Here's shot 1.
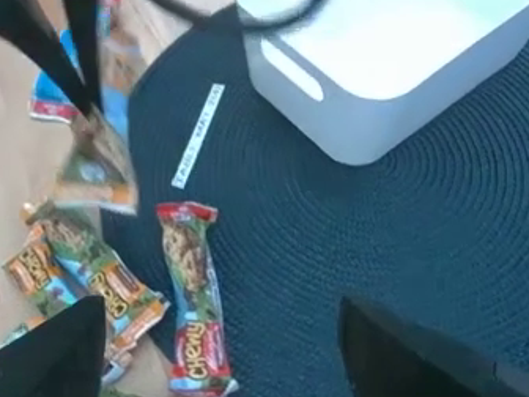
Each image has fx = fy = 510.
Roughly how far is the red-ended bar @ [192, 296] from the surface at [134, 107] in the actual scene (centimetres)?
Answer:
Estimated: 17.8 cm.
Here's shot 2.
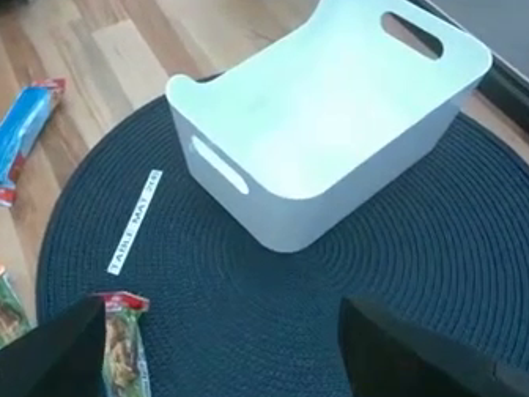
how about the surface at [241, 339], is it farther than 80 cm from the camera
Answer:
no
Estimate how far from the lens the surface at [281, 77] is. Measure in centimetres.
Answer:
Approximately 43.5 cm.
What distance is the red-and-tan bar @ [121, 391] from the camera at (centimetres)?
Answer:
Maybe 29.0 cm.
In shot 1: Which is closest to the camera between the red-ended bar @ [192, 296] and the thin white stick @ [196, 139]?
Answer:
The red-ended bar, I think.
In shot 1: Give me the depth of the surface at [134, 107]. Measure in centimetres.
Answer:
40.5 cm.
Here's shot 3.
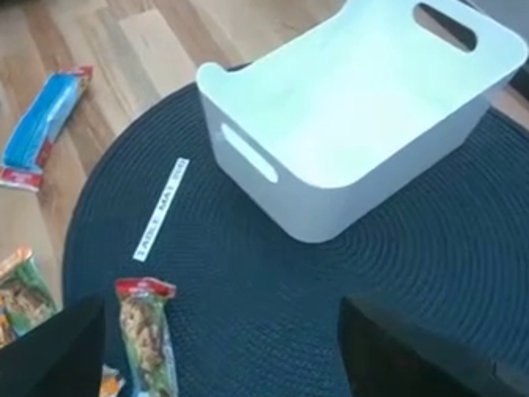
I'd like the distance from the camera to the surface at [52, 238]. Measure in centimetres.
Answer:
It's about 37.2 cm away.
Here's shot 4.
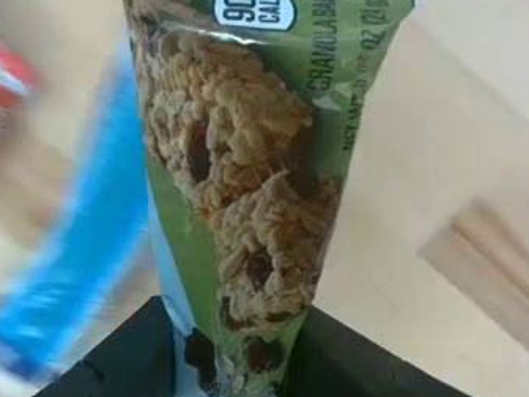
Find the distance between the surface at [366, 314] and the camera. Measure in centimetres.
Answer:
16.9 cm from the camera.
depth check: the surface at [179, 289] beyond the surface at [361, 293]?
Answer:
no
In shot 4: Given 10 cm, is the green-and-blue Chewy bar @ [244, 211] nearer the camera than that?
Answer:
yes
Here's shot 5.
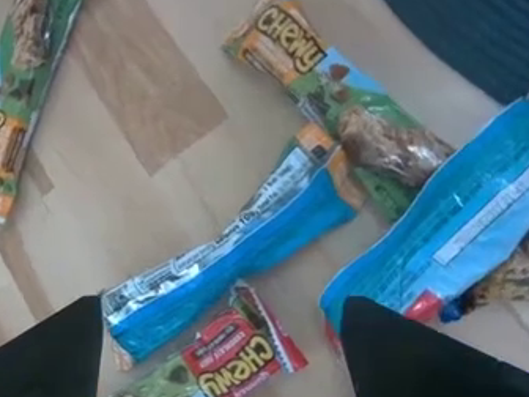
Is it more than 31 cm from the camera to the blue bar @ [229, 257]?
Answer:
no
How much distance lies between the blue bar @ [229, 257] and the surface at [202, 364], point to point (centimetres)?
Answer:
That's roughly 4.6 cm.
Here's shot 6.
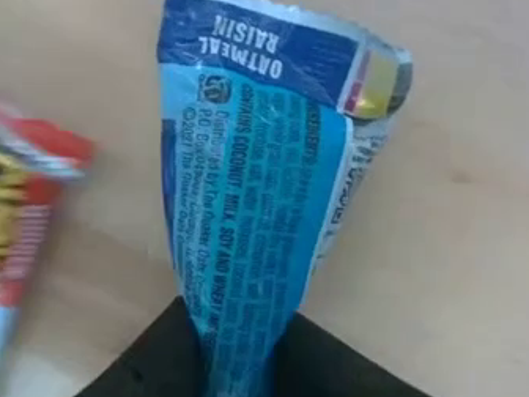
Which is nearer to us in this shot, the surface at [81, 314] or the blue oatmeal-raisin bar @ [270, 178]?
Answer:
I'd say the blue oatmeal-raisin bar @ [270, 178].
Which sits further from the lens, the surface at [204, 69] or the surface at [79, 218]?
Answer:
The surface at [79, 218] lies farther out.
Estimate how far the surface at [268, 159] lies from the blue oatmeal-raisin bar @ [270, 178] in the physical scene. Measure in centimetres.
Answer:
Looks like 0.3 cm.
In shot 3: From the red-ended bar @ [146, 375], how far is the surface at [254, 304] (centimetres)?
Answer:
~9.1 cm
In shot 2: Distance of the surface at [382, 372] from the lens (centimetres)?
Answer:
Somewhere near 9.0 cm.
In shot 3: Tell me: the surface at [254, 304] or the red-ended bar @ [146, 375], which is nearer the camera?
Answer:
The red-ended bar @ [146, 375] is in front.
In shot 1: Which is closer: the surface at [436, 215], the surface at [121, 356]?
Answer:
The surface at [121, 356], I think.
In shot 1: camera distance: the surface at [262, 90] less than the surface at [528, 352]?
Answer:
no
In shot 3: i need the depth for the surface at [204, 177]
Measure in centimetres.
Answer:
Its depth is about 41.1 cm.
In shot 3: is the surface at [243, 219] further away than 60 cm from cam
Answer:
no
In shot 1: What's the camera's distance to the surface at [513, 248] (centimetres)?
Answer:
35.0 cm or so.
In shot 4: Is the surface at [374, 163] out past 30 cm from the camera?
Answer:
no
